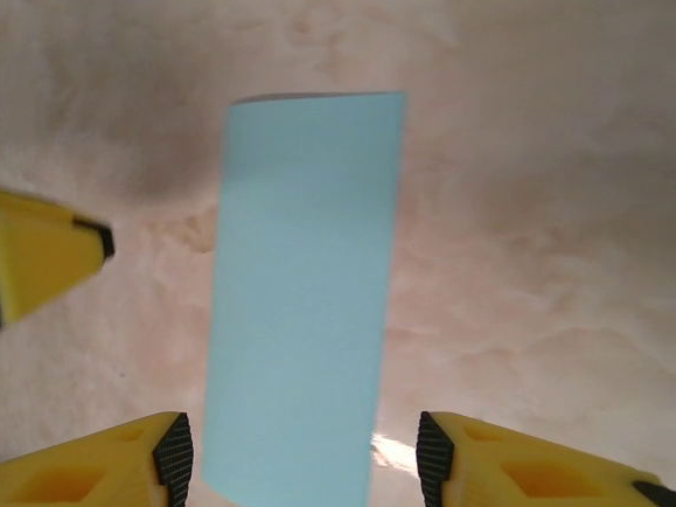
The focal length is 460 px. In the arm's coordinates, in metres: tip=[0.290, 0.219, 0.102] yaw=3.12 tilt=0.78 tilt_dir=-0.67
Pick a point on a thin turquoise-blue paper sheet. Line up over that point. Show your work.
Thin turquoise-blue paper sheet: pixel (308, 192)
Spot straight below the gripper: (464, 355)
Error right in the picture: about -0.069 m
Error up in the picture: about 0.067 m
Picture right, in the arm's axes = (cos(yaw), sin(yaw)) = (cos(3.12), sin(3.12)) = (-1.000, 0.022)
Picture up, in the arm's axes = (-sin(yaw), cos(yaw)) = (-0.022, -1.000)
Move = error right * picture right + error up * picture up = -0.069 * (-1.000, 0.022) + 0.067 * (-0.022, -1.000) = (0.068, -0.069) m
Goal = tip + move = (0.290, 0.219) + (0.068, -0.069) = (0.358, 0.150) m
Distance to move = sqrt(0.068^2 + (-0.069)^2) = 0.097 m
Lined up before moving (within 0.02 m)? 0.097 >= 0.02, so no
